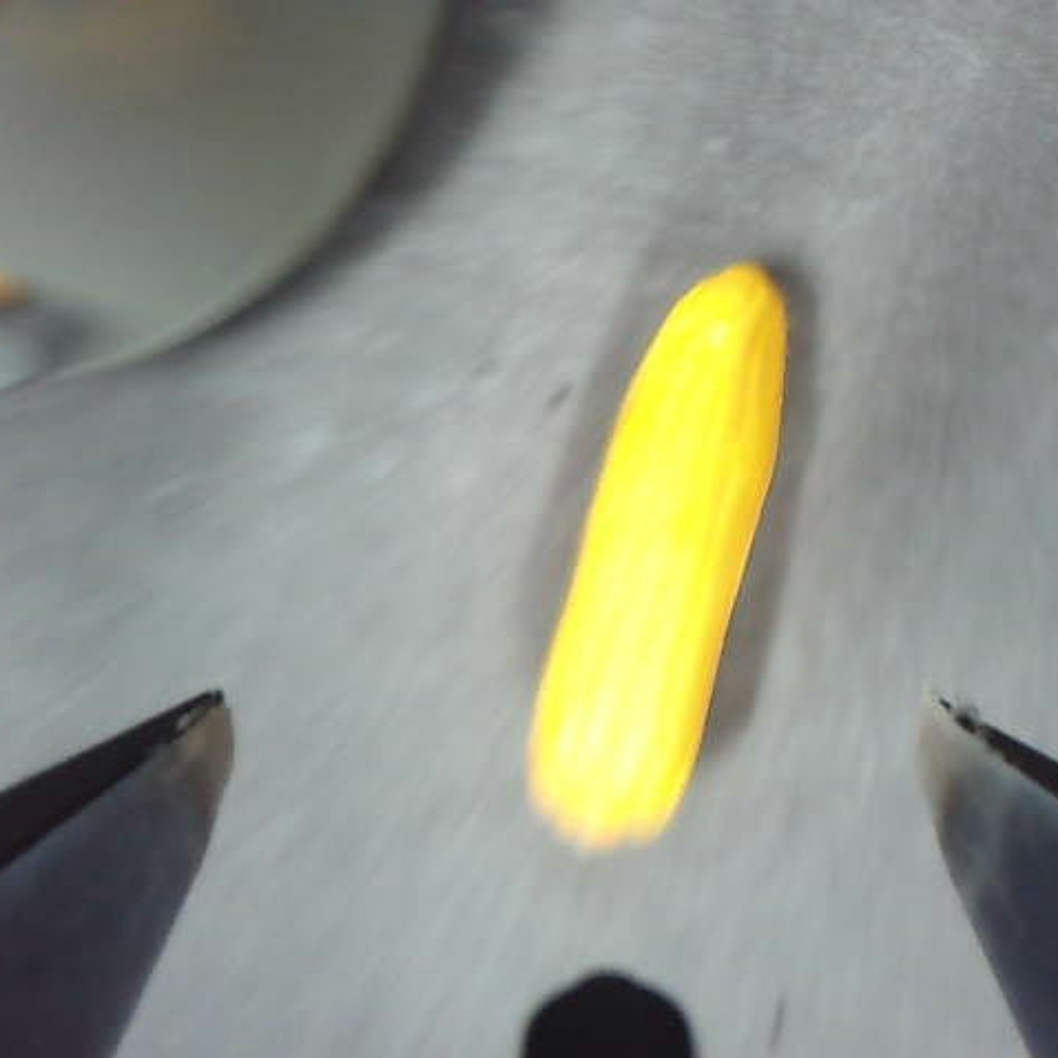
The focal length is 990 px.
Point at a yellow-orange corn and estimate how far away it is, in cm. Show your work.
Location: (673, 514)
Opposite edges: (585, 534), (741, 575)
Span in pixels = √((741 − 585)² + (575 − 534)²) = 161 px
Actual span ≈ 3.9 cm
Distance from the camera = focal length × actual span / span in pixels = 990 × 3.9 / 161 = 24.0 cm
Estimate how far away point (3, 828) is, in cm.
9.0
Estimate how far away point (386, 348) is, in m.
0.288
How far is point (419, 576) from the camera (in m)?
0.281
